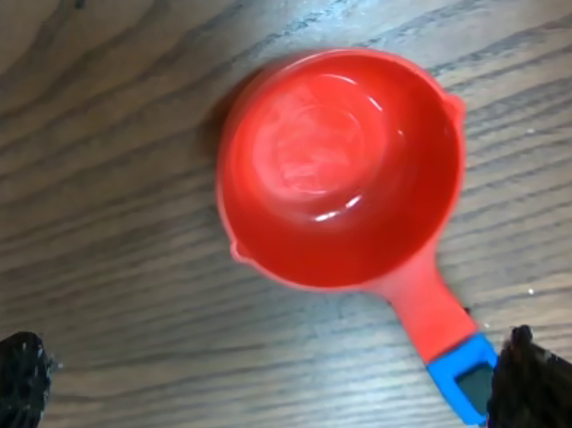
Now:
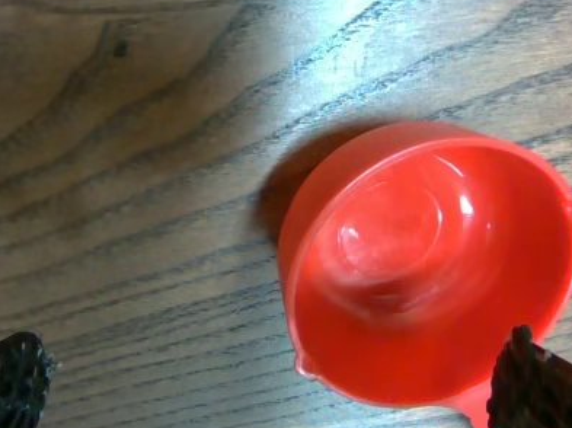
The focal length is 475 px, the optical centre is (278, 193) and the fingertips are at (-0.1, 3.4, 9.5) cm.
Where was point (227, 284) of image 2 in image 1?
[184, 205]
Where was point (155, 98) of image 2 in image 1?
[112, 44]
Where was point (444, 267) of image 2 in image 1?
[369, 178]
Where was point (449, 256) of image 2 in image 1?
[372, 169]
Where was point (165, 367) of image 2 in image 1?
[137, 280]
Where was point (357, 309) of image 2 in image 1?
[297, 219]
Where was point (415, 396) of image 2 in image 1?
[344, 281]
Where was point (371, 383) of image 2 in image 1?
[306, 273]
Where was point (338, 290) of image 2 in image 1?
[278, 203]
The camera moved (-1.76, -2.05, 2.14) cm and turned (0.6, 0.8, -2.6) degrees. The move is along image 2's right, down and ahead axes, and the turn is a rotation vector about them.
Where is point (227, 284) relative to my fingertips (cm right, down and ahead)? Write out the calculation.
In image 1: (184, 205)
Lens distortion: small
Corrected for the turn = (184, 205) rotated by (-0.6, -0.8, 2.6) degrees = (177, 206)
Shift in y = 206 − 284 = -78 px
Pixels from centre = 206 − 193 = 13 px
Depth = (focal length × move down − pixels from centre × move ahead) ÷ shift = (475 × (-2.05) − 13 × 2.14) ÷ (-78) = (-973.75 − 27.82) ÷ (-78) = -1001.57 ÷ (-78) = 12.8 cm
Right of the camera = (x − centre x) × depth ÷ focal length = (227 − 278) × 12.8 ÷ 475 = -1.4 cm
Down from the camera = (y − centre y) × depth ÷ focal length = (284 − 193) × 12.8 ÷ 475 = 2.5 cm
Offset = (right, down, depth) − fingertips = (-1.4, 2.5, 12.8) − (-0.1, 3.4, 9.5) = (-1.3, -0.9, 3.3) cm
If I closed now, would that point be between the fingertips? no
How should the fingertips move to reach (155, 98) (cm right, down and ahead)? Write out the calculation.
In image 1: (112, 44)
Lens distortion: small
Corrected for the turn = (112, 44) rotated by (-0.6, -0.8, 2.6) degrees = (112, 41)
Shift in y = 41 − 98 = -57 px
Pixels from centre = 41 − 193 = -152 px
Depth = (focal length × move down − pixels from centre × move ahead) ÷ shift = (475 × (-2.05) − (-152) × 2.14) ÷ (-57) = (-973.75 − (-325.28)) ÷ (-57) = -648.47 ÷ (-57) = 11.4 cm
Right of the camera = (x − centre x) × depth ÷ focal length = (155 − 278) × 11.4 ÷ 475 = -3.0 cm
Down from the camera = (y − centre y) × depth ÷ focal length = (98 − 193) × 11.4 ÷ 475 = -2.3 cm
Offset = (right, down, depth) − fingertips = (-3.0, -2.3, 11.4) − (-0.1, 3.4, 9.5) = (-2.9, -5.7, 1.9) cm
If I closed now, would that point be between the fingertips? no
